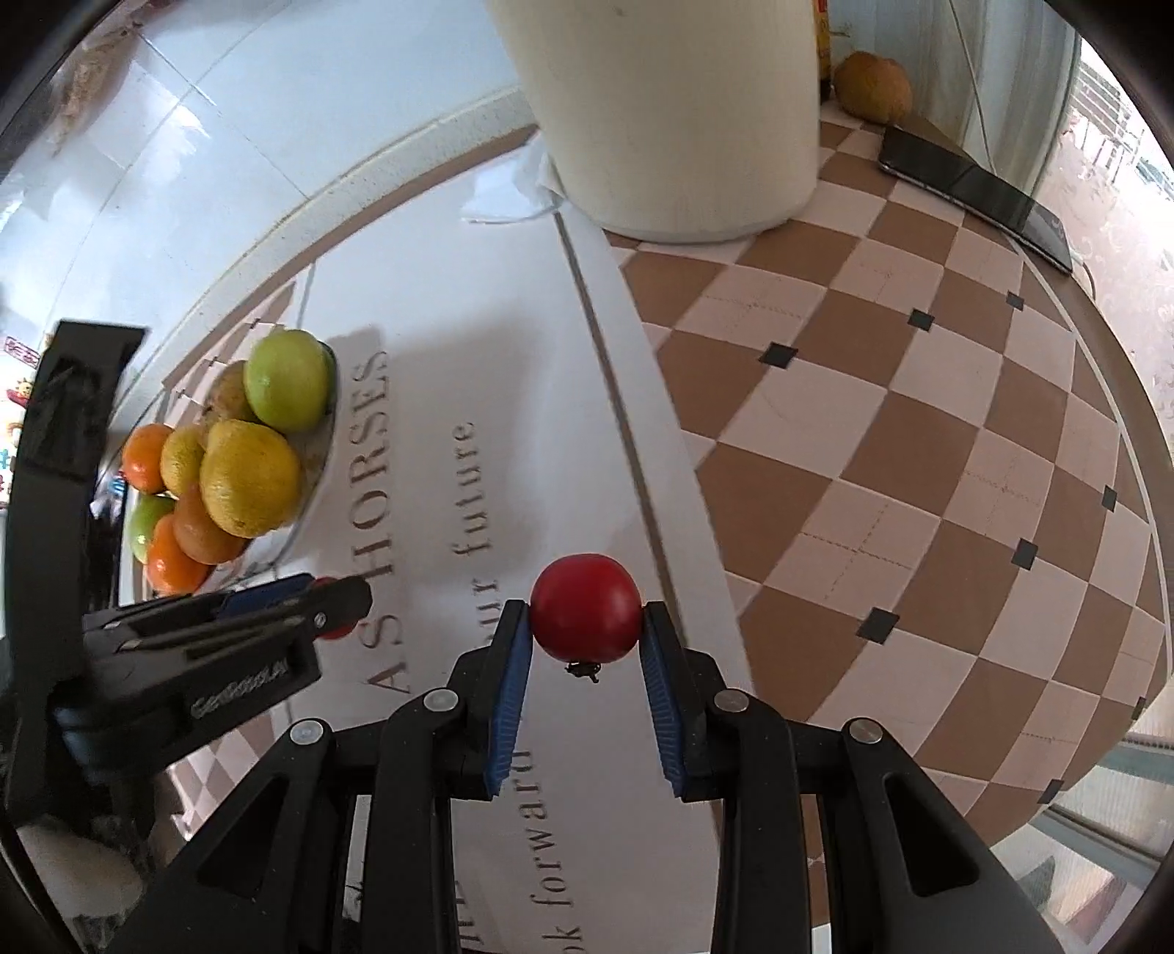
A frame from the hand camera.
<question>Destination is the large yellow fruit seen at 250,475. Moving the small red tomato seen at 585,601 there: closer to the camera or farther from the camera?
Options: farther | closer</question>
<answer>farther</answer>
<question>Compared with the small red tomato seen at 585,601, is the large yellow fruit seen at 250,475 further right or left in the photo?
Options: left | right</question>
<answer>left</answer>
<question>With the gripper camera view in mind, would the small red tomato seen at 585,601 be wider than 40 mm?
Options: No | Yes</question>
<answer>No</answer>
